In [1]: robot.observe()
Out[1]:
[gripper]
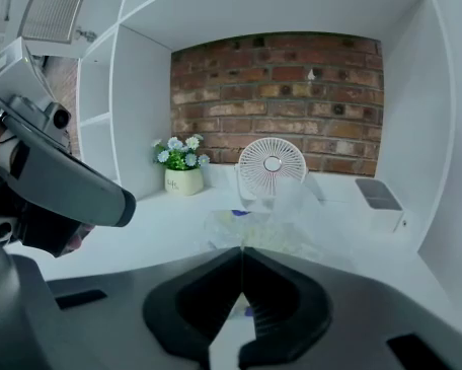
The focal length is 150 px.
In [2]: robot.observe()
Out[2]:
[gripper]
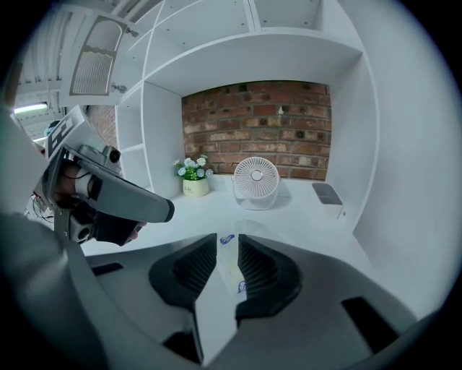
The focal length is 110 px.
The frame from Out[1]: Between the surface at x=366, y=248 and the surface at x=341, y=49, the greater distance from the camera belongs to the surface at x=341, y=49.
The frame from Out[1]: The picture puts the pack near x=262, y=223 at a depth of 5.6 inches.
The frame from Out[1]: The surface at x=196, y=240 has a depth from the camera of 11.9 inches.
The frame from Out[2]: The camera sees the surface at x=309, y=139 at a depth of 16.6 inches.
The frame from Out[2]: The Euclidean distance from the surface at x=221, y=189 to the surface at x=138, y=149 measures 17.3 inches.
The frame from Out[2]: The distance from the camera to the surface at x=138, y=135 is 19.6 inches.
